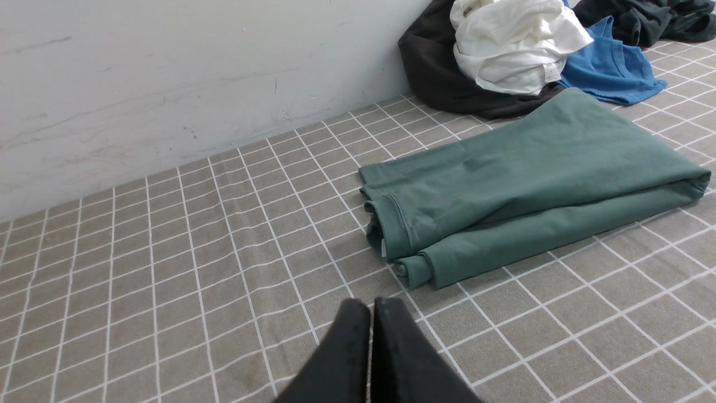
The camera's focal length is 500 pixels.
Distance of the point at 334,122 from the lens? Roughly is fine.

Its depth is about 83 cm.

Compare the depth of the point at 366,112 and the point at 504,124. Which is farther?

The point at 366,112 is further away.

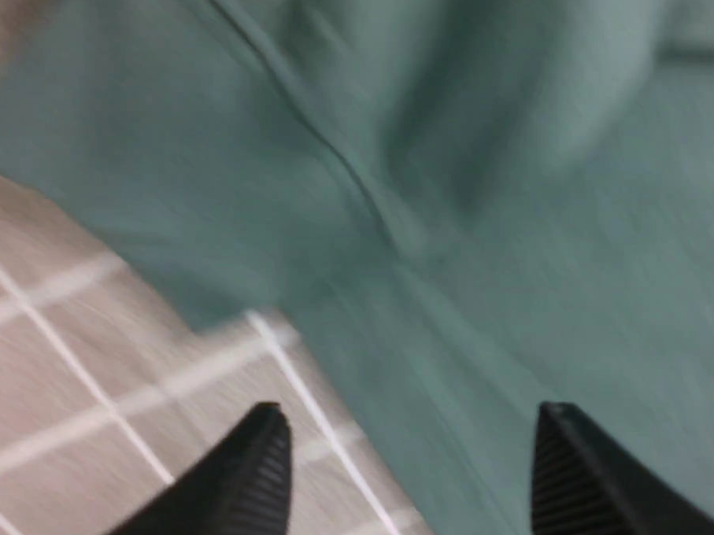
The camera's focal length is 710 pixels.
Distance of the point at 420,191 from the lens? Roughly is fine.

Its depth is about 18 cm.

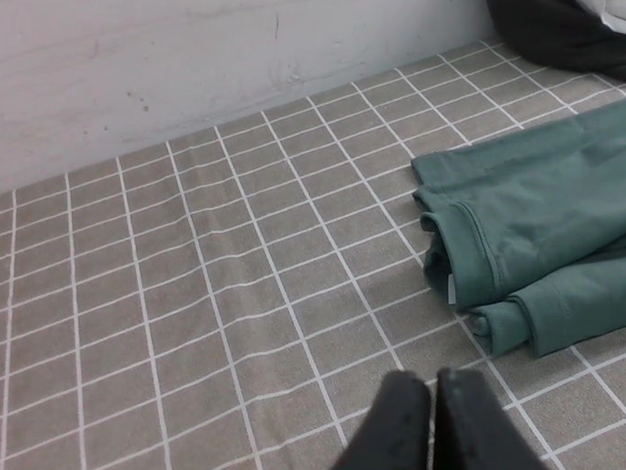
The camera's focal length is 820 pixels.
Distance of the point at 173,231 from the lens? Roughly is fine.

Its depth is about 69 cm.

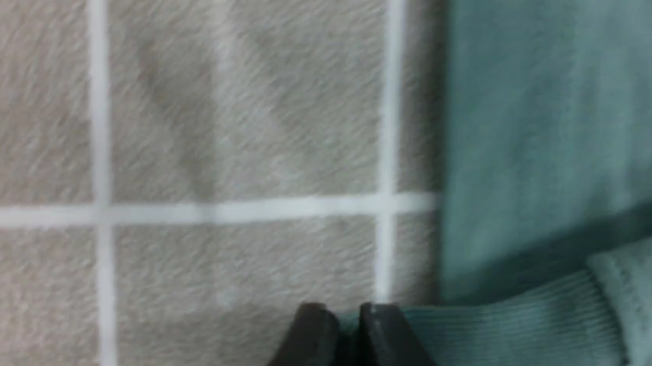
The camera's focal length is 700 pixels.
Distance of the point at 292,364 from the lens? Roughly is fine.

Its depth is about 9 cm.

